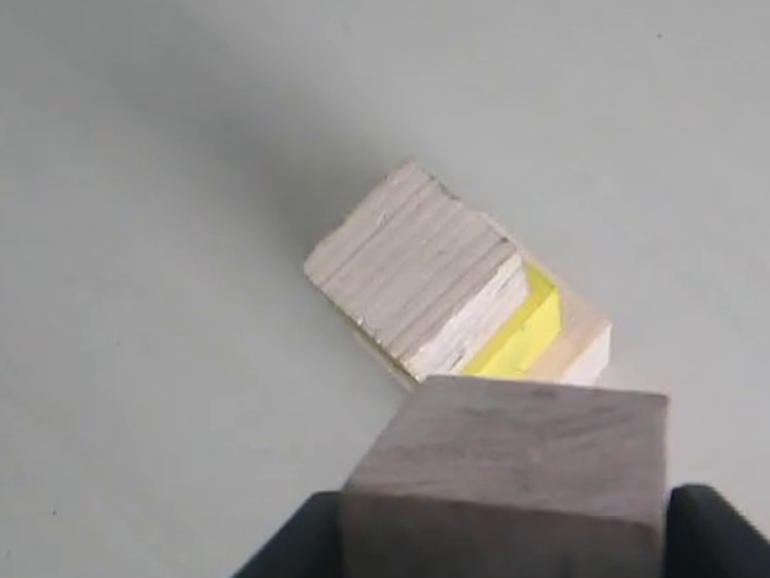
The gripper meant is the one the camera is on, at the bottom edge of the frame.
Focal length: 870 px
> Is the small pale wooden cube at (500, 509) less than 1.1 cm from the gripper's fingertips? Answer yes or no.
no
